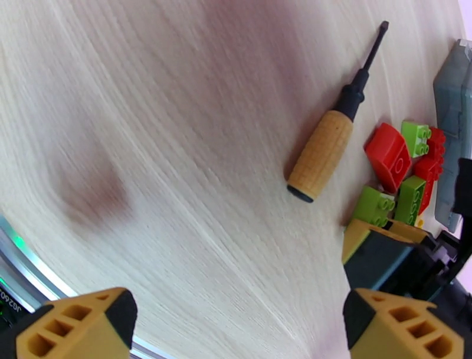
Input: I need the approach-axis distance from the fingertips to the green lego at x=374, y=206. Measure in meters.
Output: 0.094 m
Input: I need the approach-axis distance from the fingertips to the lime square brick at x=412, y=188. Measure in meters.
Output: 0.124 m
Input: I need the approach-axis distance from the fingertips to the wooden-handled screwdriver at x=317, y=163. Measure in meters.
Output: 0.064 m
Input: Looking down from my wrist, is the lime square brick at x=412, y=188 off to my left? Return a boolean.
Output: false
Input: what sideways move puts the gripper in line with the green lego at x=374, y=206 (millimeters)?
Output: right by 111 mm
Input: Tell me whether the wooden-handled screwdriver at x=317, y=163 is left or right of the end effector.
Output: right
